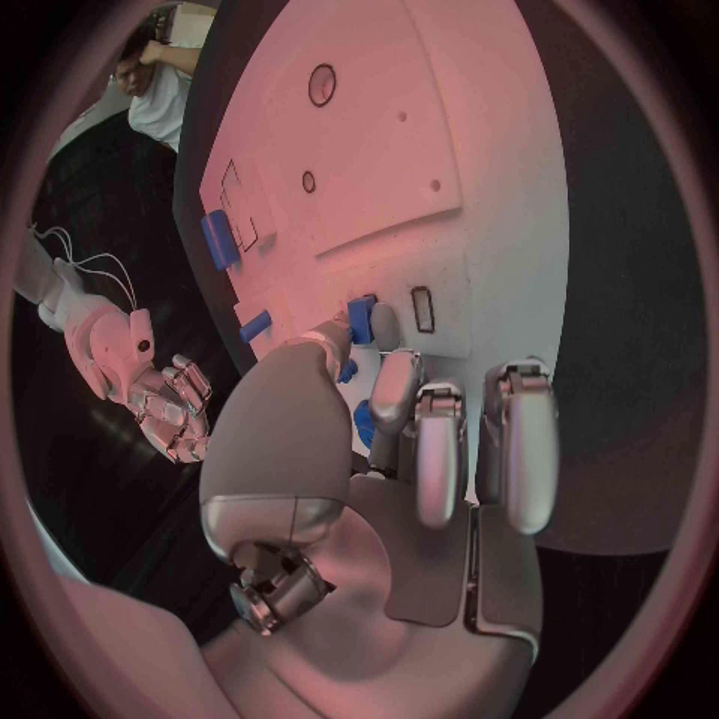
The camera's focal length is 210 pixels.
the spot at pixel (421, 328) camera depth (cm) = 12.5
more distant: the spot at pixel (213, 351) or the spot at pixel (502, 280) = spot at pixel (213, 351)
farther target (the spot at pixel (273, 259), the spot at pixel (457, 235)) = spot at pixel (273, 259)
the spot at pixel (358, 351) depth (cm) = 18.3
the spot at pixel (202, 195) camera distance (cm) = 21.5
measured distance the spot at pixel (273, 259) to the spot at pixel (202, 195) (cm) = 19.8
